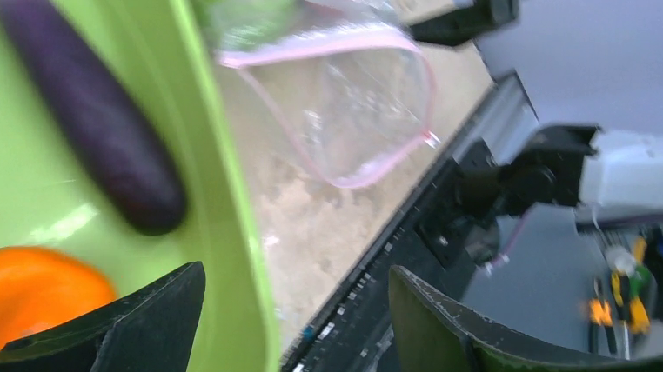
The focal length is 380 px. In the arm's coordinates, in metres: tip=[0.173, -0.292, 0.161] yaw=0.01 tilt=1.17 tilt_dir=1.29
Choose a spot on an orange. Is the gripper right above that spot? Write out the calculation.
Orange: at (18, 291)
Spot straight below the gripper: (185, 284)
Offset right in the image ~ -0.093 m
Offset up in the image ~ -0.008 m
Image right, in the arm's axes = (cos(yaw), sin(yaw)) = (cos(0.01), sin(0.01)) = (1.000, 0.010)
Image up, in the arm's axes = (-sin(yaw), cos(yaw)) = (-0.010, 1.000)
Move = offset right * image right + offset up * image up = -0.093 * (1.000, 0.010) + (-0.008) * (-0.010, 1.000) = (-0.093, -0.009) m
New position = tip + move = (0.173, -0.292) + (-0.093, -0.009) = (0.080, -0.301) m
Length of the move = sqrt((-0.093)**2 + (-0.009)**2) = 0.093 m
Lined up (within 0.02 m)? 0.093 >= 0.02, so no
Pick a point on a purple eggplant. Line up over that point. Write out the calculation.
Purple eggplant: at (93, 122)
Spot straight below the gripper: (185, 284)
Offset right in the image ~ -0.073 m
Offset up in the image ~ 0.086 m
Image right, in the arm's axes = (cos(yaw), sin(yaw)) = (cos(0.01), sin(0.01)) = (1.000, 0.010)
Image up, in the arm's axes = (-sin(yaw), cos(yaw)) = (-0.010, 1.000)
Move = offset right * image right + offset up * image up = -0.073 * (1.000, 0.010) + 0.086 * (-0.010, 1.000) = (-0.074, 0.085) m
New position = tip + move = (0.173, -0.292) + (-0.074, 0.085) = (0.099, -0.207) m
Length of the move = sqrt((-0.074)**2 + 0.085**2) = 0.113 m
Lined up before the move (within 0.02 m)? 0.113 >= 0.02, so no
